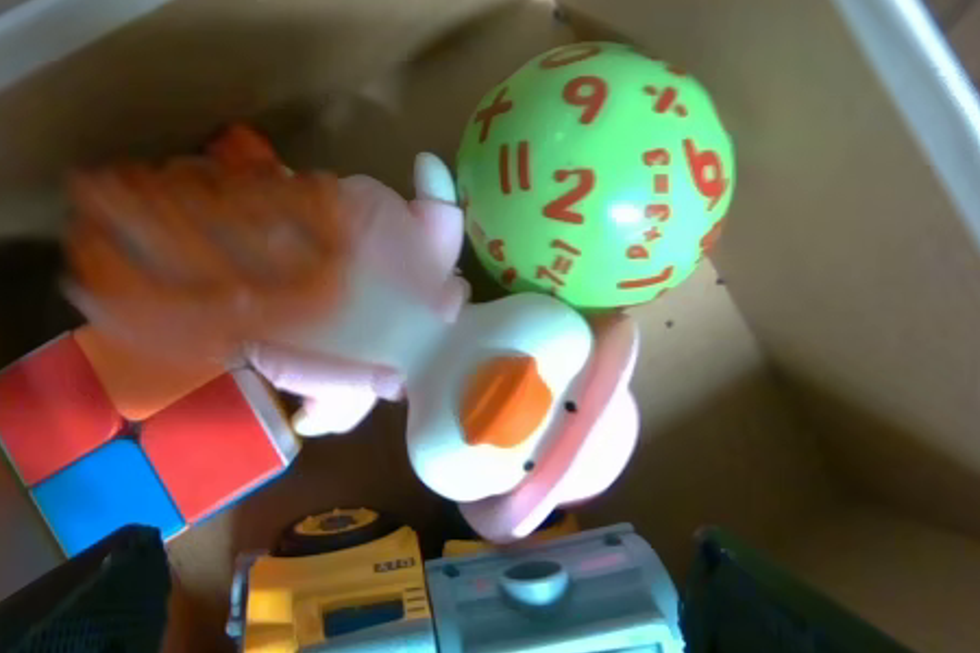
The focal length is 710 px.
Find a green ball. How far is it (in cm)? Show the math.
Pixel: (593, 159)
Edges: (458, 175), (732, 175)
Size in the image = 732 - 458 = 274 px
Real size: about 5.8 cm
Distance = focal length * real size / size in the image = 710 * 5.8 / 274 = 15.0 cm
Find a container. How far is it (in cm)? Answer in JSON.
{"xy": [870, 382], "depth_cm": 16.7}
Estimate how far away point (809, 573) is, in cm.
18.3
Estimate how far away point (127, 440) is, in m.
0.148
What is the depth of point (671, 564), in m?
0.206
